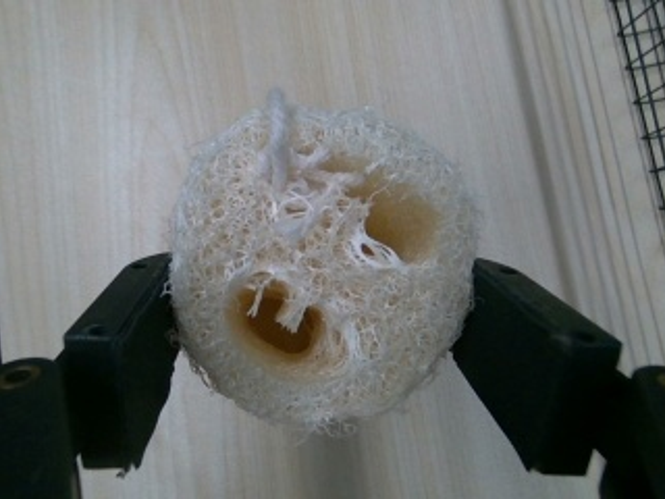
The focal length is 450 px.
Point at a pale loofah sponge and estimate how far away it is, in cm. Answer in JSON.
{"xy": [325, 242], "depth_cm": 6.9}
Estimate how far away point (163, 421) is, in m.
0.164
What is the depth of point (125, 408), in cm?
6.7
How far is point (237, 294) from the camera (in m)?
0.070
